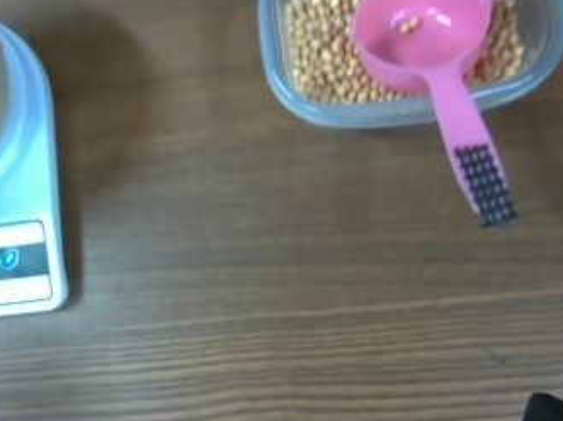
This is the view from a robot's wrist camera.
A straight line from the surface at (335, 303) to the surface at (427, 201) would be 8.8 cm long.
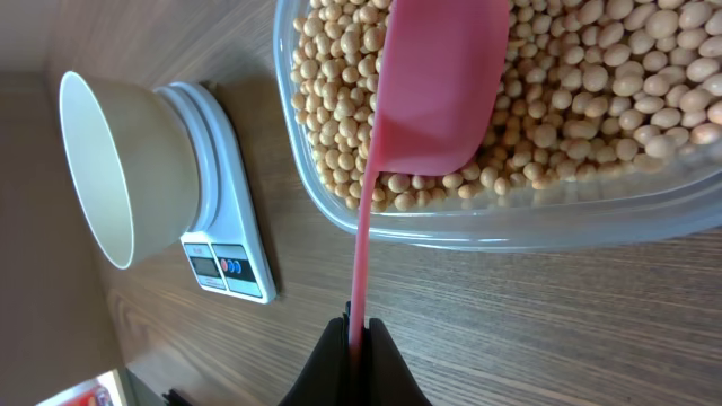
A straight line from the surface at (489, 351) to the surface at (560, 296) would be 5.5 cm long.
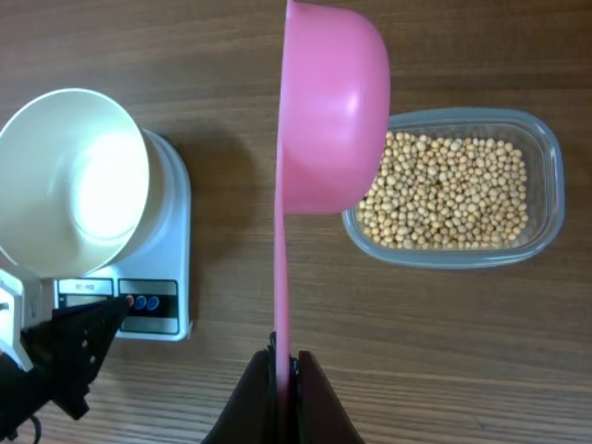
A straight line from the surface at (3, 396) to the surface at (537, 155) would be 44.9 cm long.
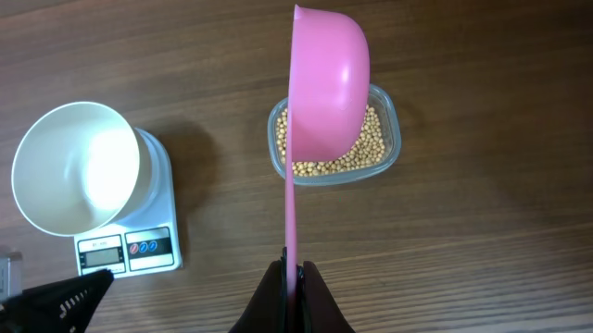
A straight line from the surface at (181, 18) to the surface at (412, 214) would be 48.5 cm long.
